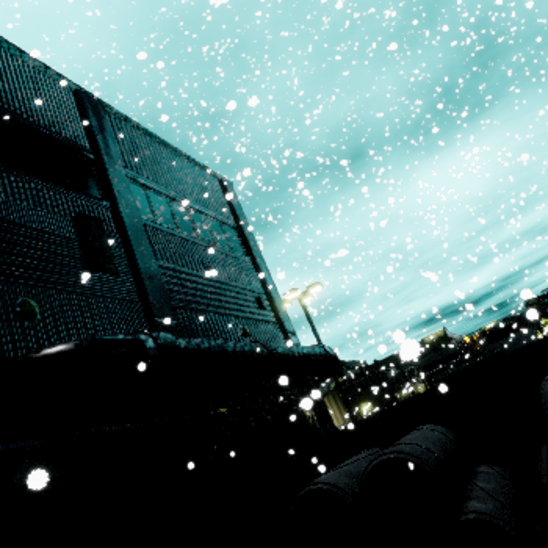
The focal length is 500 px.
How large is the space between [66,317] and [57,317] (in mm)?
231

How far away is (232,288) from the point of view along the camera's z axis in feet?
57.5

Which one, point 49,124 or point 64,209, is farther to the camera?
point 49,124

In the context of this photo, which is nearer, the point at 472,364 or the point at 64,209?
the point at 64,209

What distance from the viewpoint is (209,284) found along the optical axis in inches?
636

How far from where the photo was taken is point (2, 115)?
11430 millimetres

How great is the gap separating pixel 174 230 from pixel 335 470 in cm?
1133

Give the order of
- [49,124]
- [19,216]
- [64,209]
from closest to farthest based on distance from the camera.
[19,216] → [64,209] → [49,124]

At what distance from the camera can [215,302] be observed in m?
15.9

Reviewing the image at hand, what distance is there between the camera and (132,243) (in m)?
13.0

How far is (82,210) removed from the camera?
12.2m

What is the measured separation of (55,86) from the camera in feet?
46.0

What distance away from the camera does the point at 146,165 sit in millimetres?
16522

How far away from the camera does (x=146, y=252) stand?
1339 centimetres

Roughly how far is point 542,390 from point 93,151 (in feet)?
40.8

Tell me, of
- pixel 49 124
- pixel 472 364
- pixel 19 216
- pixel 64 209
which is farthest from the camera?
pixel 472 364

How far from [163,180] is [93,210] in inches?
188

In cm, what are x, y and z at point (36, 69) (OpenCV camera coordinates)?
(-644, -554, 1360)

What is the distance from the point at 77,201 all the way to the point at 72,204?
25 centimetres

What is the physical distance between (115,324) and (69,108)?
682 centimetres

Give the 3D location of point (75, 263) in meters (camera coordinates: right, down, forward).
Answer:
(-4.35, -0.23, 11.06)

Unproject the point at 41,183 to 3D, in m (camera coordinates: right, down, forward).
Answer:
(-5.27, -2.04, 11.40)
